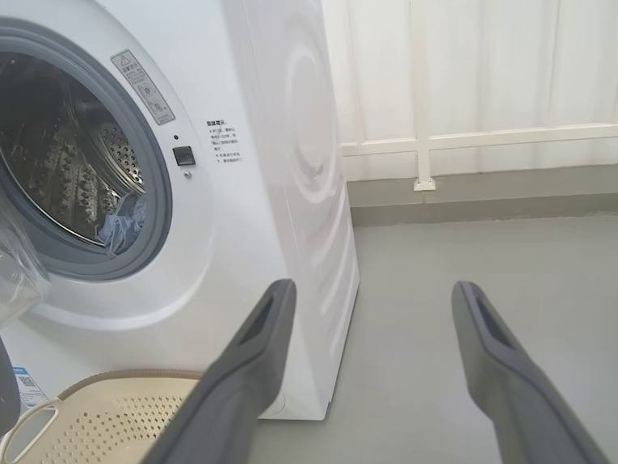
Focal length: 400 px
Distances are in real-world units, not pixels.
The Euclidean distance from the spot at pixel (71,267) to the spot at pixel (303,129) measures 406 mm.
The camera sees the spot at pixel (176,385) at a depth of 657 mm.
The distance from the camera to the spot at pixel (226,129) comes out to 455 mm.
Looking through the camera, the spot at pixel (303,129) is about 625 mm away.
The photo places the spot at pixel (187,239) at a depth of 560 mm.
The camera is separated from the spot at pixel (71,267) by 640 mm.
